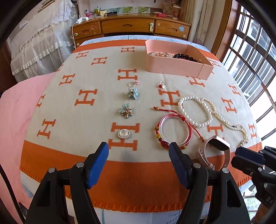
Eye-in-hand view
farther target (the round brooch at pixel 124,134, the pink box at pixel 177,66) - The pink box
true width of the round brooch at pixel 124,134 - 2.0 cm
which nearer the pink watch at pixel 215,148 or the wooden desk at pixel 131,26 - The pink watch
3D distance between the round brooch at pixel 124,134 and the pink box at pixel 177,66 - 19.6 cm
